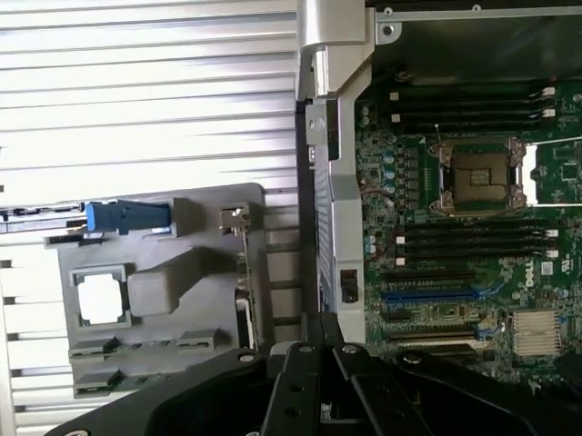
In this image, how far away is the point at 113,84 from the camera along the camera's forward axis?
360 mm

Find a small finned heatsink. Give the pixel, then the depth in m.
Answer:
(536, 331), 0.359 m

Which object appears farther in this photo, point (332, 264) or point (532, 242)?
point (532, 242)

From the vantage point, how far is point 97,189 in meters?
0.368

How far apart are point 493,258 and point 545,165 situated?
10.7 cm

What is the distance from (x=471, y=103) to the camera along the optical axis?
0.352m

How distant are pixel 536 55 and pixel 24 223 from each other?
398 mm

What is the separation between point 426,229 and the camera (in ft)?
1.174

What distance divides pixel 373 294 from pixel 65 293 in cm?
31.5

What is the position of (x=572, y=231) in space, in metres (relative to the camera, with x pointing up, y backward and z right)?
(-0.009, -0.361, 0.288)

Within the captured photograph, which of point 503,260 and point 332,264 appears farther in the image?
point 503,260

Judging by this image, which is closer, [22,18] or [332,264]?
[332,264]

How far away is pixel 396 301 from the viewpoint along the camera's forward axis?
1.174 ft

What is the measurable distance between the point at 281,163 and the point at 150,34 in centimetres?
18.6

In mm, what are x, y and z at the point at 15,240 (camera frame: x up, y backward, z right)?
(-19, -370, -288)

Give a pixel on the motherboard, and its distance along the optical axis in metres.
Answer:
(414, 194), 0.352 metres

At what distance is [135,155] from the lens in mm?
365

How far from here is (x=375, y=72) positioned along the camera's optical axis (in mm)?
313

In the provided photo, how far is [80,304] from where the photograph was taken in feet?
1.147
